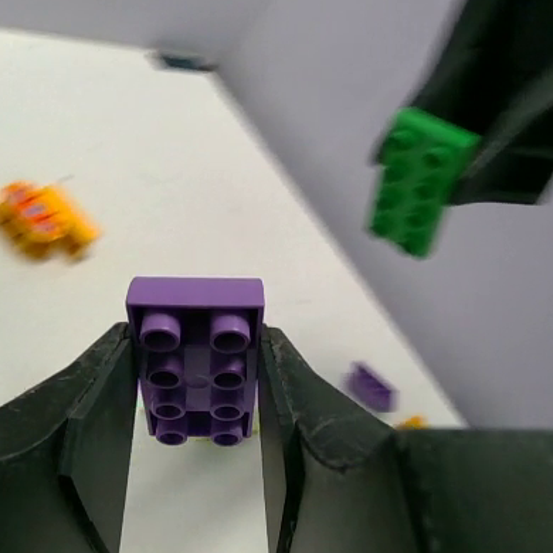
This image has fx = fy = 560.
Q: Can you estimate how wide the lime green lego at (426, 151) actually is? Give it in cm. A rough figure will do. Answer in a sentence.
A: The span of the lime green lego at (426, 151) from edge to edge is 3 centimeters.
Q: Say which is more distant from the camera: the purple plastic brick at (196, 326) or the lime green lego at (426, 151). Answer in a sentence.
A: Between the purple plastic brick at (196, 326) and the lime green lego at (426, 151), the more distant from the lens is the lime green lego.
